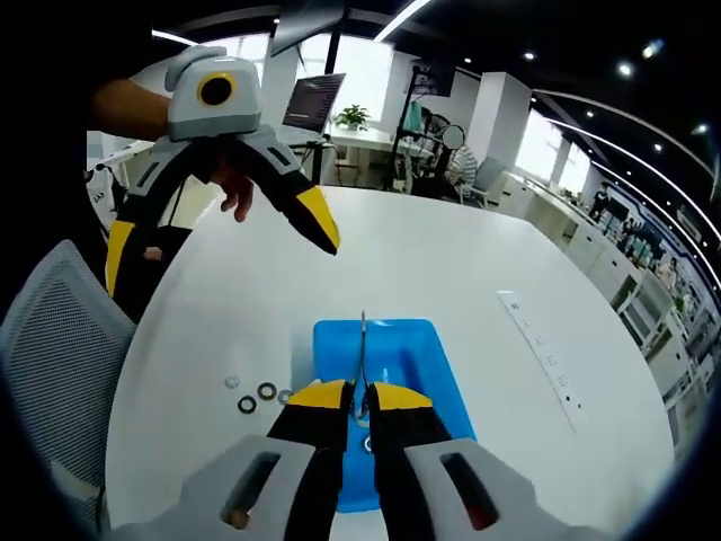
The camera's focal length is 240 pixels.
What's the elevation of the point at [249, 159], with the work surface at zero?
18.6 cm
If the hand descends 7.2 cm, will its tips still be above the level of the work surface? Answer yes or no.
yes
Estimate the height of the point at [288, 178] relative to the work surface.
17.5 cm
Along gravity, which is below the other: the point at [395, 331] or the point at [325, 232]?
the point at [395, 331]
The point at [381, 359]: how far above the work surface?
0.0 cm
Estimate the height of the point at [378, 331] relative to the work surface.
4.1 cm
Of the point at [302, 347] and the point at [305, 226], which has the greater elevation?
the point at [305, 226]
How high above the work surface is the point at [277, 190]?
16.7 cm
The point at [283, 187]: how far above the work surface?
17.0 cm
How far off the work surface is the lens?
22.7 cm
